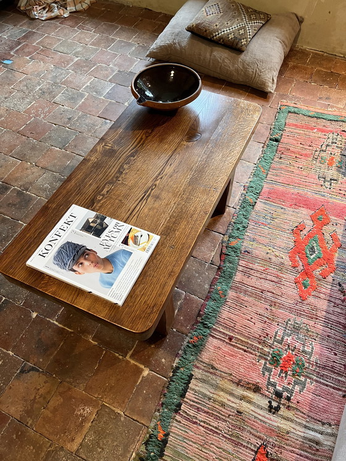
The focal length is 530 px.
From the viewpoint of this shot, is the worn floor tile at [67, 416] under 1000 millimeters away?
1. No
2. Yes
1.
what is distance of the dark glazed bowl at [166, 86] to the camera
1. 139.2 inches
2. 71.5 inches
2.
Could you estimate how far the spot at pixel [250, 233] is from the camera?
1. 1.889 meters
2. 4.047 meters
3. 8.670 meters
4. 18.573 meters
1.
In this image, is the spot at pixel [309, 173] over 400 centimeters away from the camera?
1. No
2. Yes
1.
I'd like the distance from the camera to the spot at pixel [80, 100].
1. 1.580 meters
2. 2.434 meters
2.
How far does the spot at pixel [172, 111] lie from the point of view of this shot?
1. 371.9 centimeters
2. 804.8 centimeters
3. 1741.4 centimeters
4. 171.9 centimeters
4.
